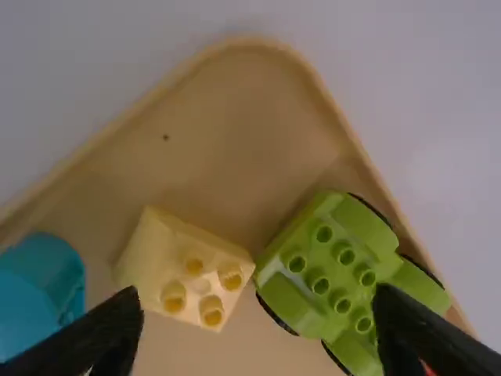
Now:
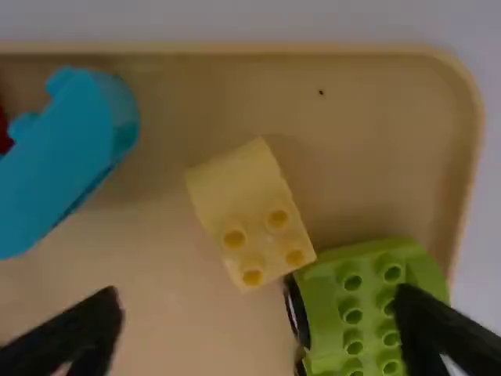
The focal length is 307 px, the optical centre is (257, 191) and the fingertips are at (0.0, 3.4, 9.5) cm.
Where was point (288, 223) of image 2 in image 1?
[206, 262]
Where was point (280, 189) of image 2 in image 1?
[181, 242]
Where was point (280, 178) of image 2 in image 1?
[175, 235]
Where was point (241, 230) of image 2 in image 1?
[170, 297]
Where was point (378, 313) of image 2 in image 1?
[340, 267]
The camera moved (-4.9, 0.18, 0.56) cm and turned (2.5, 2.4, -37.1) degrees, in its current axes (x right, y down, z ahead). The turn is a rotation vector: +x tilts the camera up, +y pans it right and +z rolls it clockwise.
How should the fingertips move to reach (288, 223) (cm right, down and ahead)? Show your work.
In image 1: (206, 262)
Lens distortion: small
Corrected for the turn = (206, 262) rotated by (-2.5, -2.4, 37.1) degrees = (156, 226)
Parallax in x = 156 − 288 = -132 px
Pixels from centre = 156 − 257 = -101 px
Depth = (focal length × move right − pixels from centre × move ahead) ÷ parallax = (307 × (-4.9) − (-101) × 0.56) ÷ (-132) = (-1504.3 − (-56.56)) ÷ (-132) = -1447.74 ÷ (-132) = 11.0 cm
Right of the camera = (x − centre x) × depth ÷ focal length = (288 − 257) × 11.0 ÷ 307 = 1.1 cm
Down from the camera = (y − centre y) × depth ÷ focal length = (223 − 191) × 11.0 ÷ 307 = 1.1 cm
From the fingertips = (right, down, depth) − fingertips = (1.1, 1.1, 11.0) − (0.0, 3.4, 9.5) = (1.1, -2.3, 1.5) cm
Between the fingers? no
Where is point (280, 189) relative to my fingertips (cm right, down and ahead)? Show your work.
In image 1: (181, 242)
Lens distortion: small
Corrected for the turn = (181, 242) rotated by (-2.5, -2.4, 37.1) degrees = (148, 194)
Parallax in x = 148 − 280 = -132 px
Pixels from centre = 148 − 257 = -109 px
Depth = (focal length × move right − pixels from centre × move ahead) ÷ parallax = (307 × (-4.9) − (-109) × 0.56) ÷ (-132) = (-1504.3 − (-61.04)) ÷ (-132) = -1443.26 ÷ (-132) = 10.9 cm
Right of the camera = (x − centre x) × depth ÷ focal length = (280 − 257) × 10.9 ÷ 307 = 0.8 cm
Down from the camera = (y − centre y) × depth ÷ focal length = (189 − 191) × 10.9 ÷ 307 = -0.1 cm
From the fingertips = (right, down, depth) − fingertips = (0.8, -0.1, 10.9) − (0.0, 3.4, 9.5) = (0.8, -3.5, 1.4) cm
Between the fingers? no
